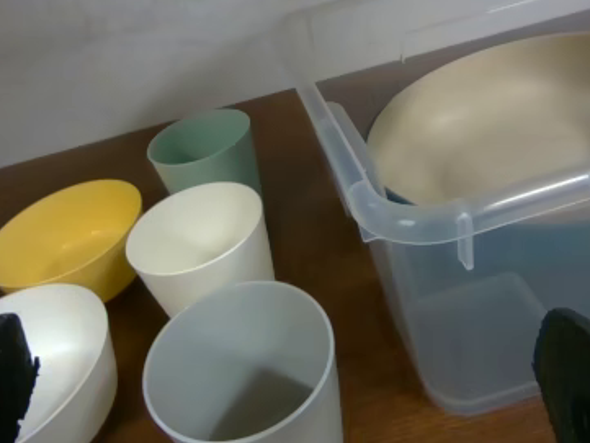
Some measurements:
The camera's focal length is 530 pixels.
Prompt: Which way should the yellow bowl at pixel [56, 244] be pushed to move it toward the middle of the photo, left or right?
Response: right

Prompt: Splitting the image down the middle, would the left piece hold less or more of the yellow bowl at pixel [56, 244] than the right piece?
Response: more

